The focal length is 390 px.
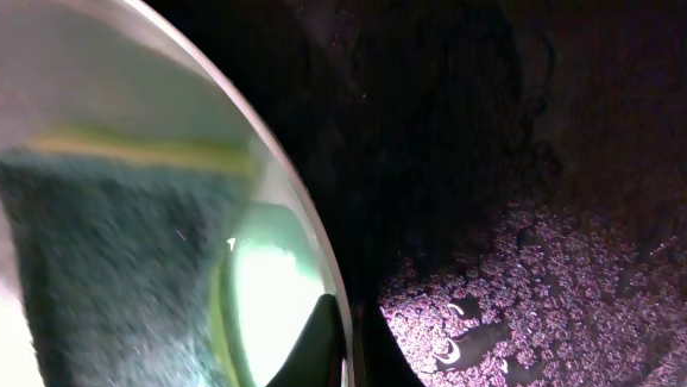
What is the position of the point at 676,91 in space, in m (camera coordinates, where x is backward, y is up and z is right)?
(-0.074, 0.020, 0.064)

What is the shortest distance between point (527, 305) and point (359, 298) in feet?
0.133

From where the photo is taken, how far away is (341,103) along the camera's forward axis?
0.284ft

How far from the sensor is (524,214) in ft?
0.283

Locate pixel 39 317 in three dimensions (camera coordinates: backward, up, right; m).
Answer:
(-0.126, -0.041, -0.100)

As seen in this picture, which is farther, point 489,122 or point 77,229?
point 77,229

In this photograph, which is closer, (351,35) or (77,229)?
(351,35)

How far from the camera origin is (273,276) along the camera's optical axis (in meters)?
0.100

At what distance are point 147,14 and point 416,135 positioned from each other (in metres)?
0.067

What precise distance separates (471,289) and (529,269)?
0.046ft

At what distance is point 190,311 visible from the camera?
0.110m

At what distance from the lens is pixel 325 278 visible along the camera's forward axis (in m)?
0.094

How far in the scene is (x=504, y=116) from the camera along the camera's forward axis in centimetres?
8.1

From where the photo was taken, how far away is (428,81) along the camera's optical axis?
82mm

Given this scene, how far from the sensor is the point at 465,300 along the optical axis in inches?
3.76

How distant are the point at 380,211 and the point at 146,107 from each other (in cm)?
6.3

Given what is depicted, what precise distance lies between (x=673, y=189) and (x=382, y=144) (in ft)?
0.199

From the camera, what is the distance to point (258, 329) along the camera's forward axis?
0.349 ft

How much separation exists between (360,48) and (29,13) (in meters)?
0.083

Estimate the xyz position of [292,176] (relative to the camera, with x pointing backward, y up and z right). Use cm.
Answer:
(-8.9, 0.4, -1.2)
